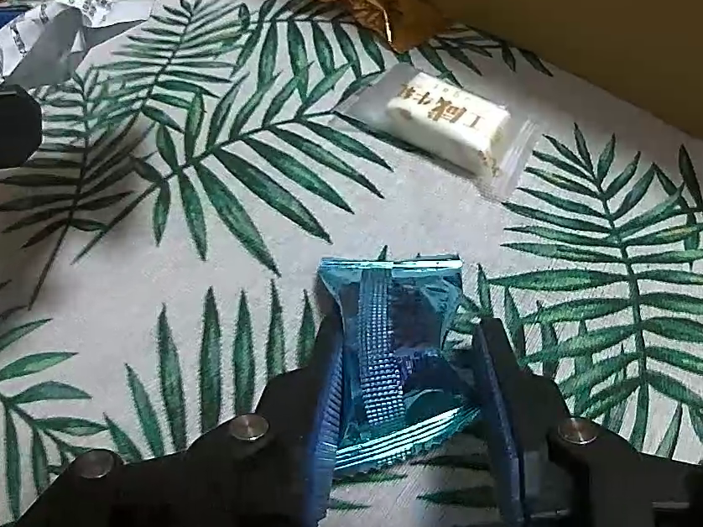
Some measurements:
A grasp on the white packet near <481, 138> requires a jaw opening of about 1in.
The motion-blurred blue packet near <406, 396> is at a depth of 4in.
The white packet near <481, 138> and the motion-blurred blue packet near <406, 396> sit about 3in from each other.
